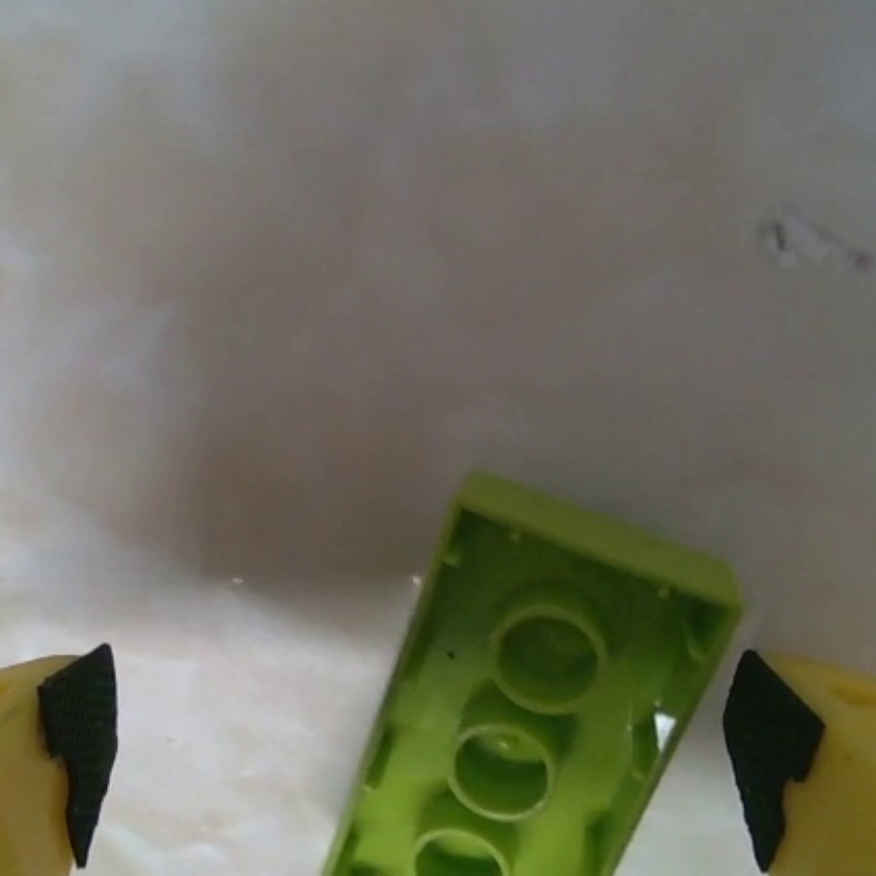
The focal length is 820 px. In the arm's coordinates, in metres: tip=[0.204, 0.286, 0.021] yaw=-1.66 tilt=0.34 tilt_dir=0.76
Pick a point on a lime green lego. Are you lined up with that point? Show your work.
Lime green lego: pixel (567, 643)
Spot straight below the gripper: (426, 678)
Gap right in the image: about 0.016 m
Gap up in the image: about 0.007 m
Image right, in the arm's axes = (cos(yaw), sin(yaw)) = (cos(-1.66), sin(-1.66)) = (-0.089, -0.996)
Image up, in the arm's axes = (-sin(yaw), cos(yaw)) = (0.996, -0.089)
Move = gap right * image right + gap up * image up = 0.016 * (-0.089, -0.996) + 0.007 * (0.996, -0.089) = (0.006, -0.017) m
Goal = tip + move = (0.204, 0.286) + (0.006, -0.017) = (0.210, 0.269) m
Length of the move = sqrt(0.006^2 + (-0.017)^2) = 0.018 m
Lined up (within 0.02 m)? 0.018 < 0.02, so yes
